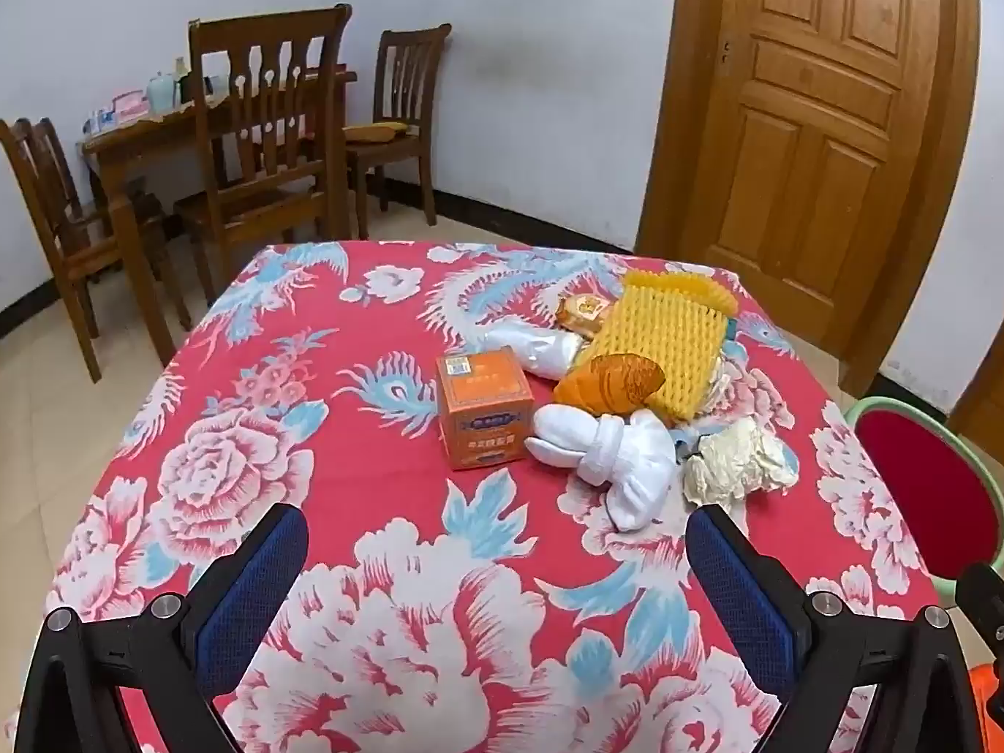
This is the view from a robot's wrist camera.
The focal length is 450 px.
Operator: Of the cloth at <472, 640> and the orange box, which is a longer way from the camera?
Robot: the orange box
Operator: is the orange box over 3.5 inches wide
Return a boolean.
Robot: false
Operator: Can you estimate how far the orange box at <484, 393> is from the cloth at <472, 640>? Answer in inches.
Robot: 4.8 inches
